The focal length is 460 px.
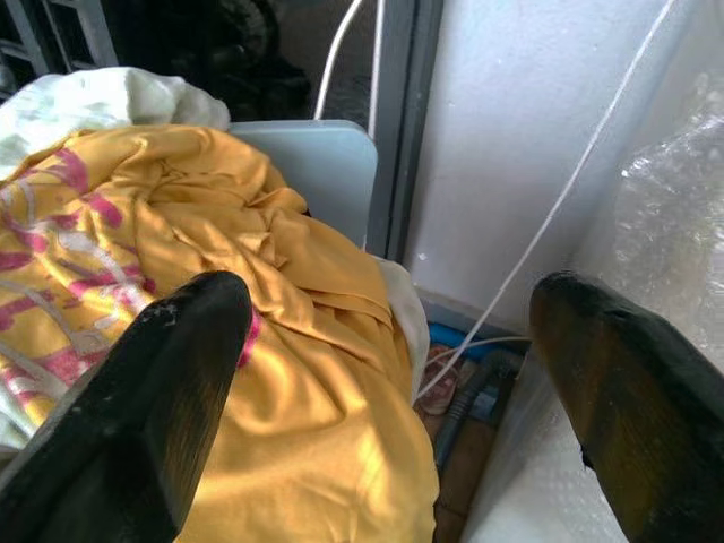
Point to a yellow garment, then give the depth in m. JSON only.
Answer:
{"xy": [283, 339], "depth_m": 0.242}

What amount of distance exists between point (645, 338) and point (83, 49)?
124.4cm

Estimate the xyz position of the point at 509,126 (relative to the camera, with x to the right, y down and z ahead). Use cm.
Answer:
(23.2, -23.6, 76.0)

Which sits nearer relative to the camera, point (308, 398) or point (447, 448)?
point (308, 398)

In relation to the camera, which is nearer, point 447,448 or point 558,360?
point 558,360

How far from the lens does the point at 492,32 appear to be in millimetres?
697

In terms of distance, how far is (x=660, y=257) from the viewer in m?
0.244

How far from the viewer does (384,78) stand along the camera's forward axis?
753 mm

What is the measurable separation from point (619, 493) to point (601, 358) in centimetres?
2.1

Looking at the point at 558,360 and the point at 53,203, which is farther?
the point at 53,203

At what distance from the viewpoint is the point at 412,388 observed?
32.3cm

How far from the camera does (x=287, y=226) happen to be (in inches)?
12.68

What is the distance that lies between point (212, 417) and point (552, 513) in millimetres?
349

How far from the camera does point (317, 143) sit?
451 mm

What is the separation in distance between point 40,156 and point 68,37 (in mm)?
933

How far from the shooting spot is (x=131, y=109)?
34.1 centimetres

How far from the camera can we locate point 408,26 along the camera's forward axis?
0.694m

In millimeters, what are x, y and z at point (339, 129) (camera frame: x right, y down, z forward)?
(-29, -137, 452)
